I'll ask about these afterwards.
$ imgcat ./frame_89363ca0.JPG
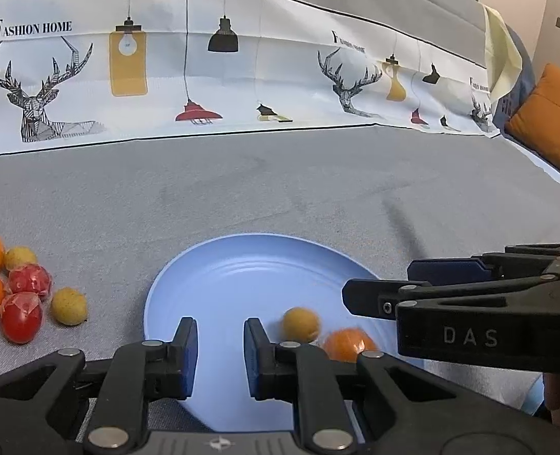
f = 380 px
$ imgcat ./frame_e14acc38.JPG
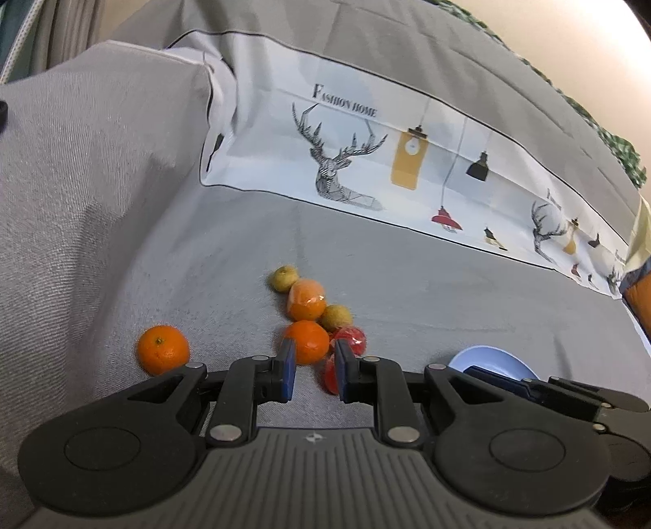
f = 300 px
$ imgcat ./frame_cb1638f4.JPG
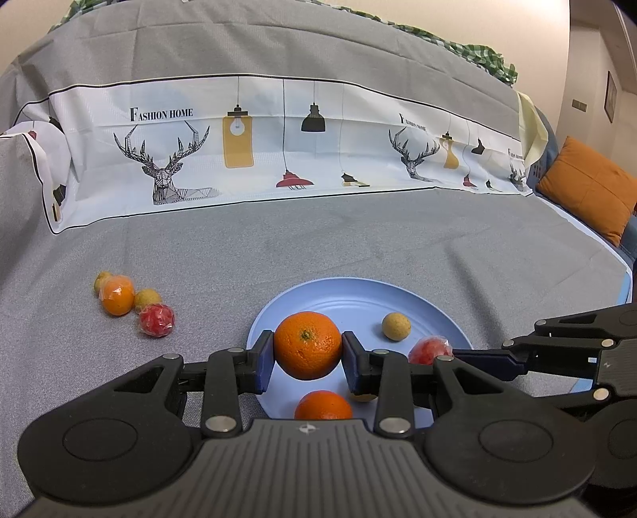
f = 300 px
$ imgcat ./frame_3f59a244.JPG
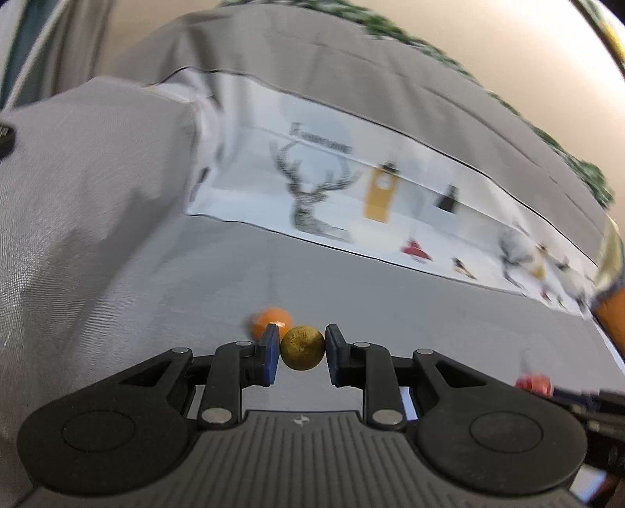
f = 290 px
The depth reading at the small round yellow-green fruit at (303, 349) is 135mm.
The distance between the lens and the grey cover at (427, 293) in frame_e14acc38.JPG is 382mm.
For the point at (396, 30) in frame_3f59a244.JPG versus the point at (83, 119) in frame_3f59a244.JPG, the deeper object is the point at (396, 30) in frame_3f59a244.JPG.
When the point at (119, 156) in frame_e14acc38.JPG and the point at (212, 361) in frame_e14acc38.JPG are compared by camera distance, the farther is the point at (212, 361) in frame_e14acc38.JPG.
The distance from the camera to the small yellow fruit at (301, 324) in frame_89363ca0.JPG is 250mm.
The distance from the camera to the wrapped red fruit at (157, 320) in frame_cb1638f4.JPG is 226mm.
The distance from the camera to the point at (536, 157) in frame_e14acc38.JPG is 560mm.
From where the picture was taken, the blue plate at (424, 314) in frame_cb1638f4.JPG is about 287mm away.
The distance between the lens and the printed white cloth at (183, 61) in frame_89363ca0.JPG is 587mm.
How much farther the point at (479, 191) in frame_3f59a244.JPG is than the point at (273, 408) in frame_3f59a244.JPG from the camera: 377mm.
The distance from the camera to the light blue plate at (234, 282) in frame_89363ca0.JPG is 301mm.
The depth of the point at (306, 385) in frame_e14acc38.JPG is 230mm.
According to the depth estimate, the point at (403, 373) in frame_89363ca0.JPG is 89mm from the camera.
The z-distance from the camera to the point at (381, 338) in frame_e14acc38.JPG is 297mm.
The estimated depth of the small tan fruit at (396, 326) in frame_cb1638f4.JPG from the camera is 264mm.
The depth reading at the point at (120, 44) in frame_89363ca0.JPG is 520mm.
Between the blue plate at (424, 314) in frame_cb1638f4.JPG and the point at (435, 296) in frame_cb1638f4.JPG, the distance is 69mm.
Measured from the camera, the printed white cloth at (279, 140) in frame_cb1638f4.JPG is 589mm away.
